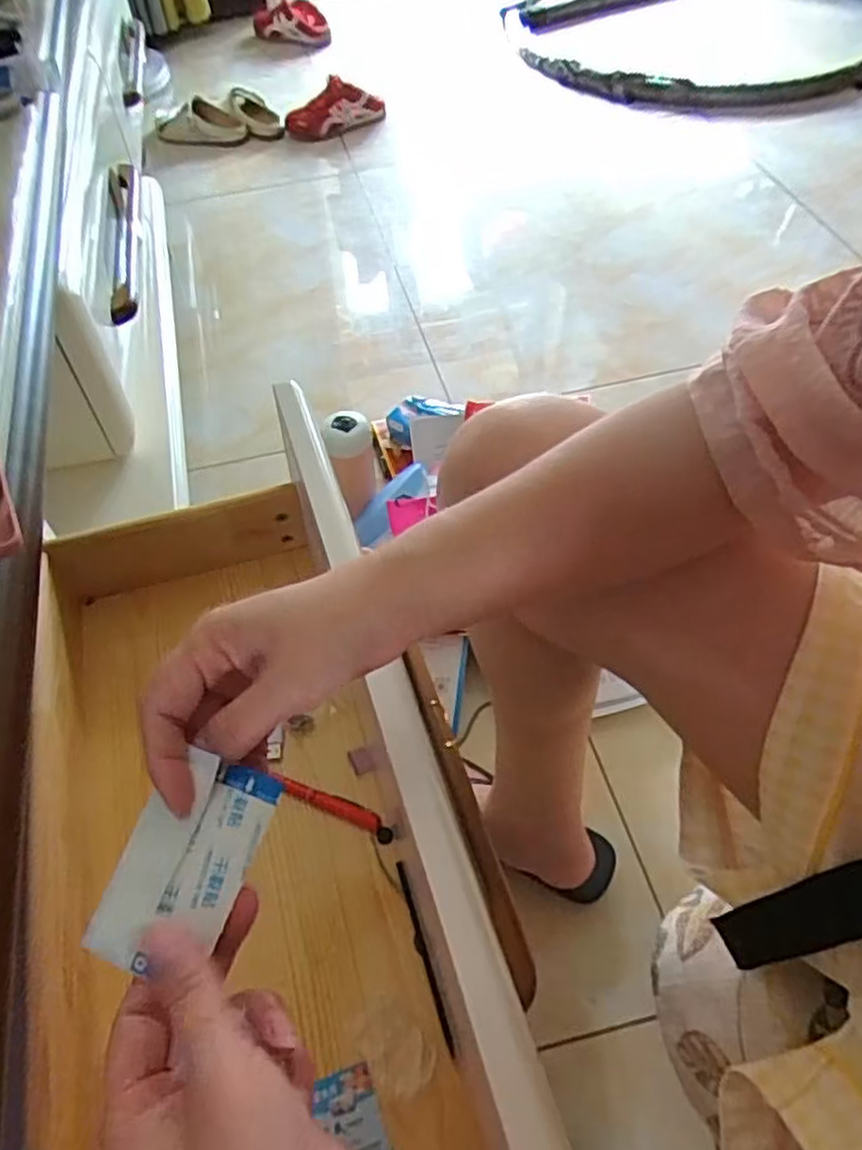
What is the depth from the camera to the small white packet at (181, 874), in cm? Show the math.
Edge pixels: (232, 765), (133, 974)
Actual span across the line of sight ~ 9.4 cm
Apparent span = sqrt((232 - 133)**2 + (974 - 765)**2) = 231 px
Focal length ~ 710 px
Depth = focal length * actual span / apparent span = 710 * 9.4 / 231 = 28.9 cm
